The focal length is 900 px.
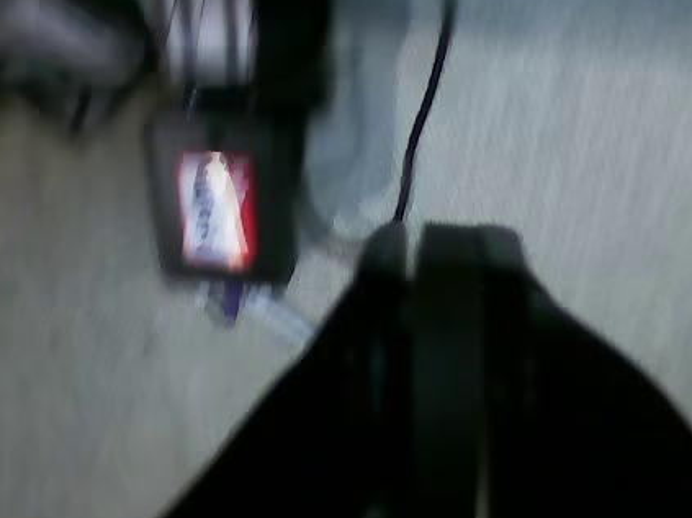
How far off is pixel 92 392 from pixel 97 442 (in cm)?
5.3

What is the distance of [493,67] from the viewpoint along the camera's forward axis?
0.683 meters

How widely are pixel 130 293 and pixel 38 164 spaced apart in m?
0.124

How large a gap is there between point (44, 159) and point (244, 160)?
8.10 inches

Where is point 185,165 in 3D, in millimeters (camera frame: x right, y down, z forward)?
(-107, -61, 650)

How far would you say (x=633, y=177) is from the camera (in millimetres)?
699

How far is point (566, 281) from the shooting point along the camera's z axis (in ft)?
2.414

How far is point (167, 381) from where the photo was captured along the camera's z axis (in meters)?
0.828

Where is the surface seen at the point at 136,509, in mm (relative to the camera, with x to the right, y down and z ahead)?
(-202, 246, 886)

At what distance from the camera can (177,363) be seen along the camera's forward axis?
2.687 feet

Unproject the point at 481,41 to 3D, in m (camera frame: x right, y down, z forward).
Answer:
(0.103, -0.158, 0.677)

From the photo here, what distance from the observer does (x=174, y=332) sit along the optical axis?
80.8 cm

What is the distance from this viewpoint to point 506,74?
68.4cm

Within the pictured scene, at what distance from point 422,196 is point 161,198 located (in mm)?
201

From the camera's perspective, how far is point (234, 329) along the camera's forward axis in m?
0.800

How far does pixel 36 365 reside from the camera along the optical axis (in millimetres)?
836

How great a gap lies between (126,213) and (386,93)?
0.776ft

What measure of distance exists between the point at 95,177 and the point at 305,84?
0.647 ft
